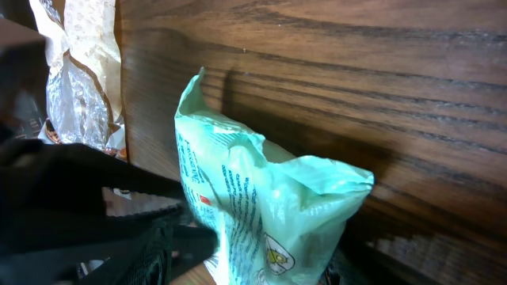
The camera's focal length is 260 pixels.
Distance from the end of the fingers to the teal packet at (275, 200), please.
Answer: 2.7 centimeters
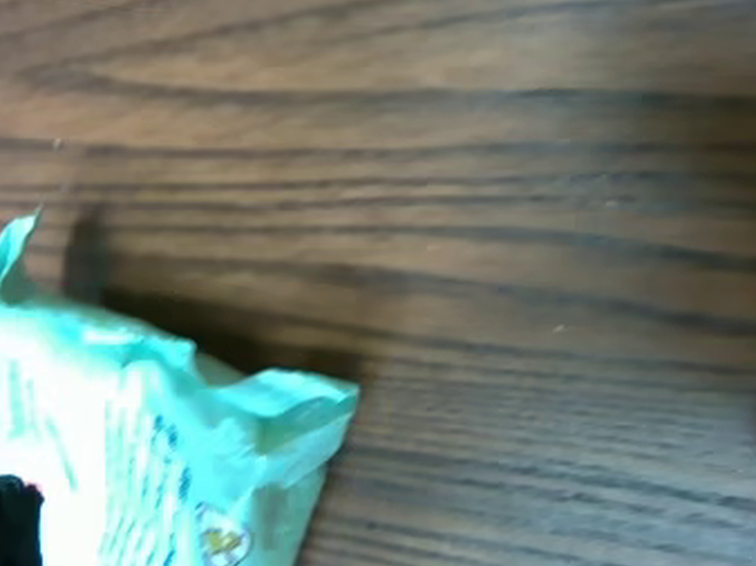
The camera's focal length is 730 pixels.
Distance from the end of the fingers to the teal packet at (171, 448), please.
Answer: 4.6 centimeters
